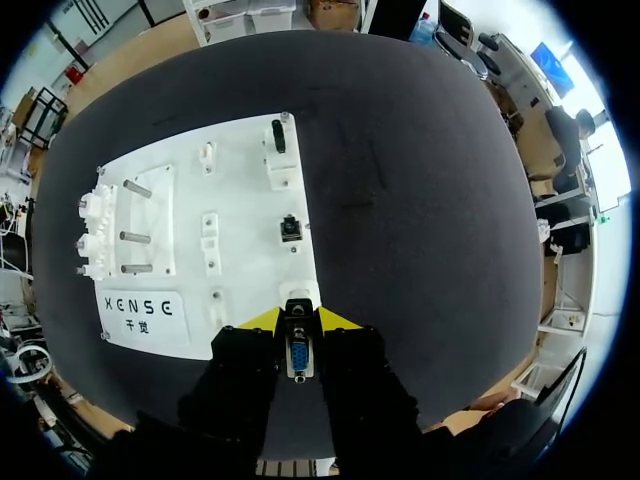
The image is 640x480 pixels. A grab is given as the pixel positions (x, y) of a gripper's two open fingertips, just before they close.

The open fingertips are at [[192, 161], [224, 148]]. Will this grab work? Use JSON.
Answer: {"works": true}

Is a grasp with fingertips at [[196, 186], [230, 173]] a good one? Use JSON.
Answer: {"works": false, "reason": "misses"}

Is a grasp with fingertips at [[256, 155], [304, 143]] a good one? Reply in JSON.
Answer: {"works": true}

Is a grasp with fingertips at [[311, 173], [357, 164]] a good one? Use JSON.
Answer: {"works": false, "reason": "misses"}

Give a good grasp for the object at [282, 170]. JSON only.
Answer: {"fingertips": [[259, 156], [301, 139]]}

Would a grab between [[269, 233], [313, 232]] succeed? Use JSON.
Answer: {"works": true}

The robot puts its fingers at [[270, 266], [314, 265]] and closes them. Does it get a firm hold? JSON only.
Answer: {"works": false, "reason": "misses"}

